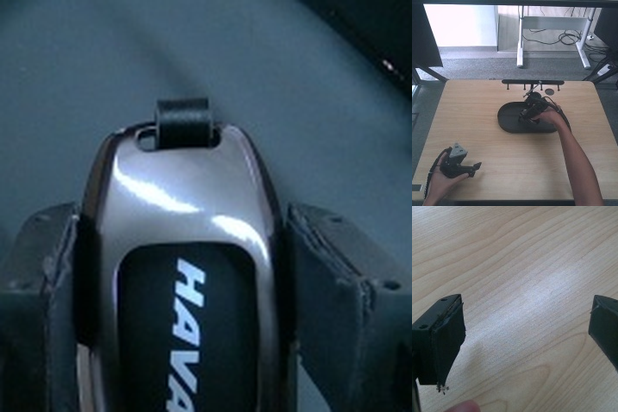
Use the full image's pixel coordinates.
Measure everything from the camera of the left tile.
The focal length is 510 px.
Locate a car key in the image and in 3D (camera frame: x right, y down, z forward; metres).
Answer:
[183, 321], at (-0.004, 0.020, 0.087)

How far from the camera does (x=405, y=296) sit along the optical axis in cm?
7.1

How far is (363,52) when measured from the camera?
17.8 cm

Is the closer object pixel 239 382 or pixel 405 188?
pixel 239 382

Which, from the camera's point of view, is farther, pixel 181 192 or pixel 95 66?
pixel 95 66

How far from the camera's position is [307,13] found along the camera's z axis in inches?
7.12

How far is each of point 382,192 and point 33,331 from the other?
13.1 centimetres

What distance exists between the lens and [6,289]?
0.223 feet

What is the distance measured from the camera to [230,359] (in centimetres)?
8.7

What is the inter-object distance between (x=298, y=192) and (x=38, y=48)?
103 mm

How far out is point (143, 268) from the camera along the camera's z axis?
0.088 metres

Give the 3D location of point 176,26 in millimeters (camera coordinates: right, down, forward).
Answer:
(-11, -62, 178)

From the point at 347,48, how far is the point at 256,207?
0.108 meters

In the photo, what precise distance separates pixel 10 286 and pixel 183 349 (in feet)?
0.107

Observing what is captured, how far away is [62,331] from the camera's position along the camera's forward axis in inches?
3.06

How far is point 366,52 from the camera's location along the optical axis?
0.584 feet

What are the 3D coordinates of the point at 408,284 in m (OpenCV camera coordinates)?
(0.027, 0.011, 0.074)
